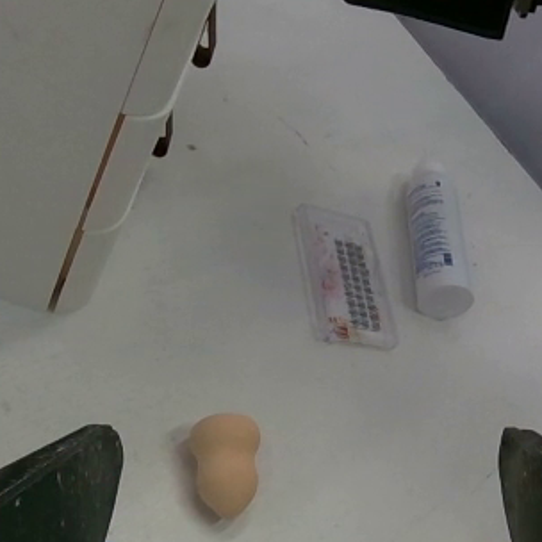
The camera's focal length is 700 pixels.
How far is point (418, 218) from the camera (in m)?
0.577
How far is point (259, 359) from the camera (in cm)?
45.6
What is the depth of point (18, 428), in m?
0.356
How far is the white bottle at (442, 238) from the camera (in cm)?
55.2
